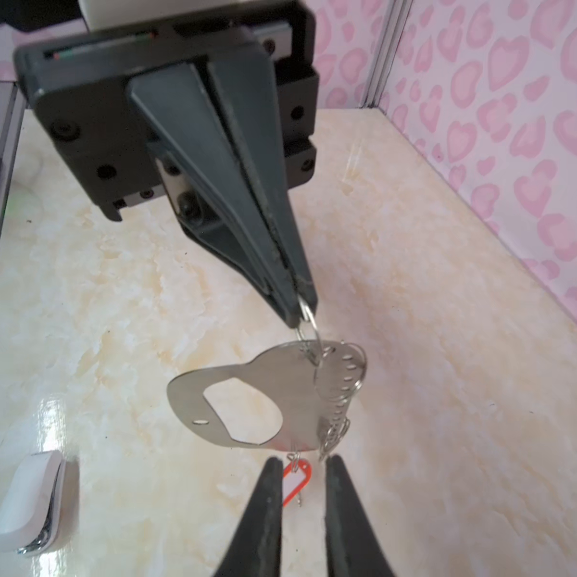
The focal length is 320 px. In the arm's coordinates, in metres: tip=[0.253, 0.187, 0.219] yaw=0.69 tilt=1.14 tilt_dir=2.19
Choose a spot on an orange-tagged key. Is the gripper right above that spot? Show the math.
Orange-tagged key: at (297, 477)
Where the gripper would land: (257, 531)
Error right in the image: about 0.033 m
Error up in the image: about 0.037 m
Image right, in the arm's axes = (cos(yaw), sin(yaw)) = (cos(0.69), sin(0.69)) = (0.771, 0.637)
Image up, in the arm's axes = (-sin(yaw), cos(yaw)) = (-0.637, 0.771)
Move = error right * image right + error up * image up = 0.033 * (0.771, 0.637) + 0.037 * (-0.637, 0.771) = (0.002, 0.050) m
Target = tip + move = (0.253, 0.187) + (0.002, 0.050) = (0.255, 0.237) m
Length of the move = sqrt(0.002^2 + 0.050^2) = 0.050 m
Lined up (within 0.02 m)? 0.050 >= 0.02, so no
